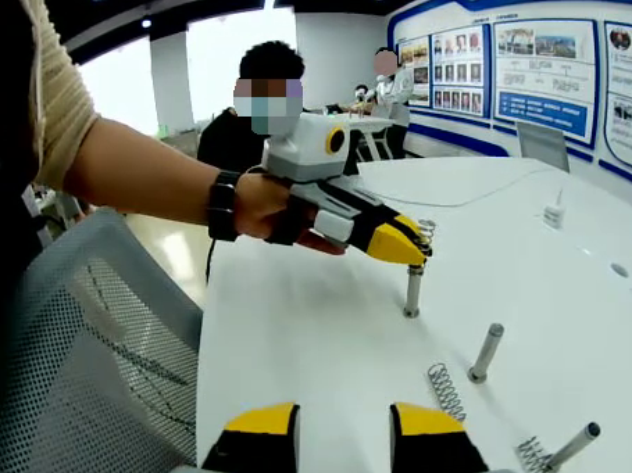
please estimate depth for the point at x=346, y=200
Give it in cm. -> roughly 28.7 centimeters
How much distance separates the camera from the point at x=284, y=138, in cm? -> roughly 25.6 centimeters
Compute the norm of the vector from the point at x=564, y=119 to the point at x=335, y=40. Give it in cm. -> roughly 357.3 centimeters
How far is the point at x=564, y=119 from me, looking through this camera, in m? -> roughly 1.532 meters
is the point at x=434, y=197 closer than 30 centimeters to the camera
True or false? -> false
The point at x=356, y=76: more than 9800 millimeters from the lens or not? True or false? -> false
